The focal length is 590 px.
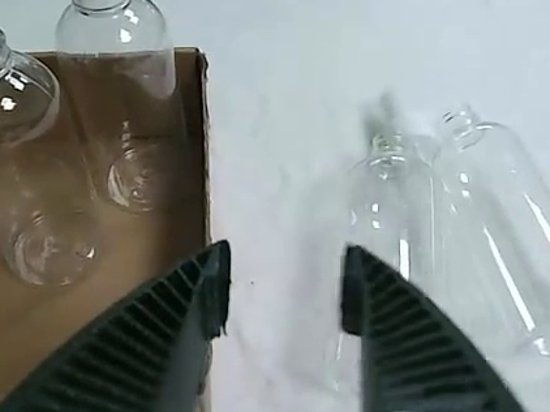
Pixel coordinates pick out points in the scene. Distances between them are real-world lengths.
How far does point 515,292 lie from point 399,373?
0.633ft

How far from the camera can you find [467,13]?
387mm

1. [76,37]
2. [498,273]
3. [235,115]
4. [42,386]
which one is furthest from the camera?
[235,115]

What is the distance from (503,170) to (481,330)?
0.097 metres

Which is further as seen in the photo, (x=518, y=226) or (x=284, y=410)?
(x=518, y=226)

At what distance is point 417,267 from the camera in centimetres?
27.0

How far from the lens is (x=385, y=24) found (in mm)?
379

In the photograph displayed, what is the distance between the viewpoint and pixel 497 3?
0.394 m

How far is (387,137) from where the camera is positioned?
318 millimetres

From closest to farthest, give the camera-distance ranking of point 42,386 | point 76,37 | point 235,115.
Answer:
point 42,386
point 76,37
point 235,115

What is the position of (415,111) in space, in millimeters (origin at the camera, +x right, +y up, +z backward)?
(79, 54, -331)

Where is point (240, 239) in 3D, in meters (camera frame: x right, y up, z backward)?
(-0.016, -0.015, -0.273)

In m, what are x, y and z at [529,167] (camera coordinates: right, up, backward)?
(0.133, 0.020, -0.309)

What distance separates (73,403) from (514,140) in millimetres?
290

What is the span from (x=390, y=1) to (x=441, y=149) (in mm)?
134

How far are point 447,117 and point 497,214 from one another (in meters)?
0.067

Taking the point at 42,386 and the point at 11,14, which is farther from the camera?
the point at 11,14

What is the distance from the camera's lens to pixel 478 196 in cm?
29.7

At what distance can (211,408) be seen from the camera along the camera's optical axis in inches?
8.77

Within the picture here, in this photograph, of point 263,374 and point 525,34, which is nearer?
point 263,374

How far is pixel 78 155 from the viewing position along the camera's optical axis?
27.2 centimetres

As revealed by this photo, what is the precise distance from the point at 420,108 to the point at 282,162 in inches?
3.55

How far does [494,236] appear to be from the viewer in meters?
0.283
